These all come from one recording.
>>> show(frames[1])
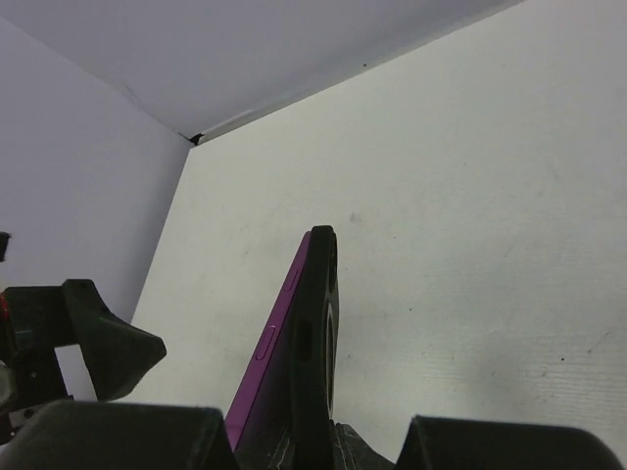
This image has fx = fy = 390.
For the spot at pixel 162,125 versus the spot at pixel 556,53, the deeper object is the spot at pixel 162,125.
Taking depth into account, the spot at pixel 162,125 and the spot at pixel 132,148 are 7.9 centimetres apart.
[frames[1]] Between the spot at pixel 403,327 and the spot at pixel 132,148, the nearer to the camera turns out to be the spot at pixel 403,327.
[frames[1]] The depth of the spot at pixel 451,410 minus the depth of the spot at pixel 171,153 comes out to -43.5 centimetres.
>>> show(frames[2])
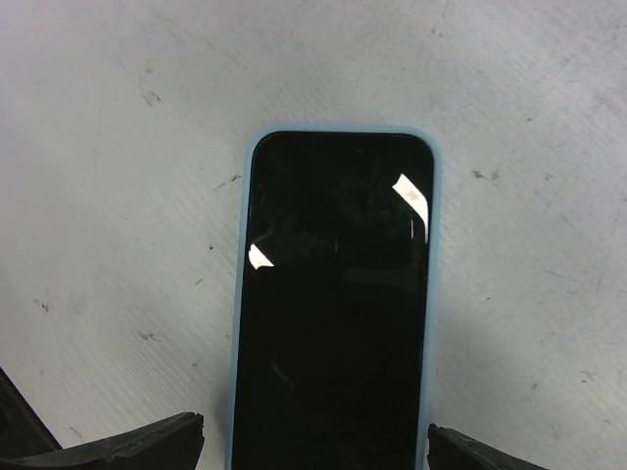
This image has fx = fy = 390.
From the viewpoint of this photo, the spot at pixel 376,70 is 13.3 centimetres away.
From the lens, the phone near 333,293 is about 13.9 centimetres away.
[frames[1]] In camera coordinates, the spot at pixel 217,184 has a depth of 53.4 centimetres.
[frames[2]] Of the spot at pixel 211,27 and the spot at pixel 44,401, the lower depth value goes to the spot at pixel 211,27.
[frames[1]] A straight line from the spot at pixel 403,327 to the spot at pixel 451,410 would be 7.7 centimetres long.
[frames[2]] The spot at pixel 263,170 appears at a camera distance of 13.9 centimetres.
